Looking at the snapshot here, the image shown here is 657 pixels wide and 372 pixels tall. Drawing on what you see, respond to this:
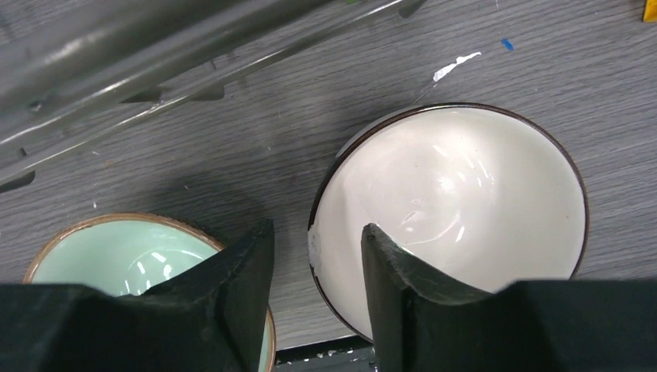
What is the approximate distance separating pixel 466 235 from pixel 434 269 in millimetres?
106

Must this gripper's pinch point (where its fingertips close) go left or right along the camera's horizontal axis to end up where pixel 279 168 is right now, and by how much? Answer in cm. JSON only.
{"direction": "left", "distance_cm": 2.3}

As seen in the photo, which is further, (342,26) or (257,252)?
(342,26)

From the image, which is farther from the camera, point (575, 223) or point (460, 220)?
point (460, 220)

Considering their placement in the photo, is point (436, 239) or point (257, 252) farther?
point (436, 239)

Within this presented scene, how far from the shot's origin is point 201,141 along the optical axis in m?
0.19

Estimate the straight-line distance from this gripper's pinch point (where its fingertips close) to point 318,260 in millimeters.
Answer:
23

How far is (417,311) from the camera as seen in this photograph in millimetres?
66

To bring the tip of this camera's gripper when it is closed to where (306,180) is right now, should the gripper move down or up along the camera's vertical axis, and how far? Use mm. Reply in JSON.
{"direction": "up", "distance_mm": 24}

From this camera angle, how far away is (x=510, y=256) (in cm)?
17.7

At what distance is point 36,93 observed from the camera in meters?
0.19

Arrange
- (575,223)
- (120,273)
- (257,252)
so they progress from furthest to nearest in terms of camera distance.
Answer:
1. (120,273)
2. (575,223)
3. (257,252)

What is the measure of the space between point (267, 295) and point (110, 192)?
13.7cm

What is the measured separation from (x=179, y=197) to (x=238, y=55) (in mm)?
91

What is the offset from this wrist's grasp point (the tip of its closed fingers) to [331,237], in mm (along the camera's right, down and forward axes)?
(7, 6, 23)

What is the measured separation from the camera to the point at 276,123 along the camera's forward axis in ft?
0.62

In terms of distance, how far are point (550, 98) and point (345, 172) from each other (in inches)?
4.70

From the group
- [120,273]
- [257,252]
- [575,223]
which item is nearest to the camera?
[257,252]

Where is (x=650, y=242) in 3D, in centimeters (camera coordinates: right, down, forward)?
(19.4, 3.1, 19.7)

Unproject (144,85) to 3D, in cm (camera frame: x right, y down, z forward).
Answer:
(-10.1, -5.9, 18.7)

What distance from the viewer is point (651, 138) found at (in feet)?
0.60

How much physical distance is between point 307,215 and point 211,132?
0.07 meters

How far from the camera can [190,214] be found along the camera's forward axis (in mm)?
206

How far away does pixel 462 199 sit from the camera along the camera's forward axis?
0.18 meters

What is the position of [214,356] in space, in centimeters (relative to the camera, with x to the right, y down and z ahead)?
(-2.3, 3.5, 7.0)

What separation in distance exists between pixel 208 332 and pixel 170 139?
0.16 metres

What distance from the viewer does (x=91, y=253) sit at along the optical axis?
164 millimetres
